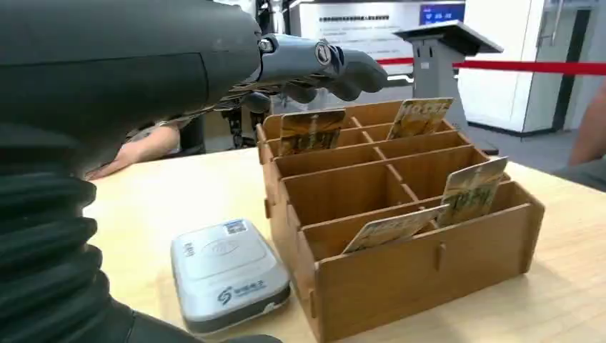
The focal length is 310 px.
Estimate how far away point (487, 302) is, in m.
0.239
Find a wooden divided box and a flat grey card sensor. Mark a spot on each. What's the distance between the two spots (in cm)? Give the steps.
Wooden divided box: at (428, 251), depth ≈ 21.9 cm
Flat grey card sensor: at (225, 276), depth ≈ 24.8 cm
Offset in the image plane ≈ 15.6 cm
Depth offset = 24.8 − 21.9 = 2.9 cm
Total distance = √(offset in the image plane² + depth offset²) = √(15.6² + 2.9²) = 15.9 cm
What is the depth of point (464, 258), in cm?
23.3
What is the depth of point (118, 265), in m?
0.316
